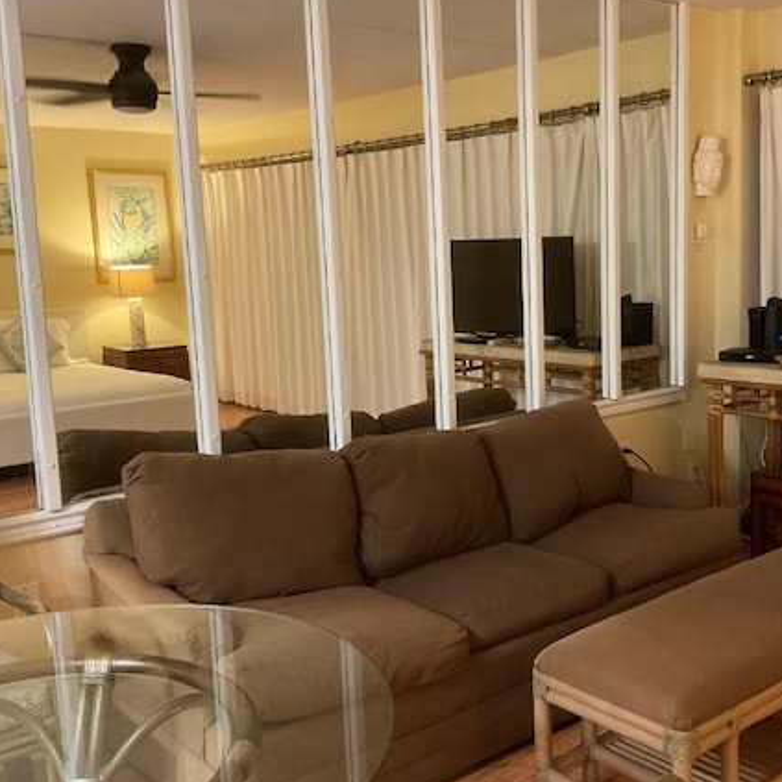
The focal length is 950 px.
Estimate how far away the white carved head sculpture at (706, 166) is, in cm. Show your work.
Edge pixels: (707, 134), (707, 197)
Physical size ≈ 30.1 cm
Size in the image = 197 − 134 = 63 px
Distance from the camera = focal length × physical size ÷ size in the image = 950 × 30.1 ÷ 63 = 453.9 cm
